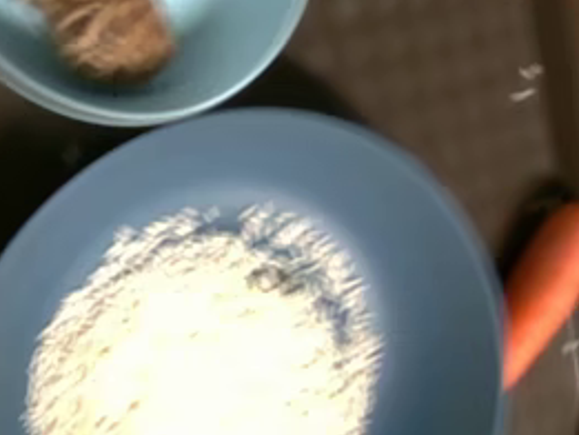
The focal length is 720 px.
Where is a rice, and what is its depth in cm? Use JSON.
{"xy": [202, 373], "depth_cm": 27.9}
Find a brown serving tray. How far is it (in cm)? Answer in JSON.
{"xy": [420, 41], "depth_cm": 30.7}
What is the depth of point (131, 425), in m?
0.27
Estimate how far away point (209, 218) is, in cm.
27.5
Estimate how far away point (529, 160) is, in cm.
33.3
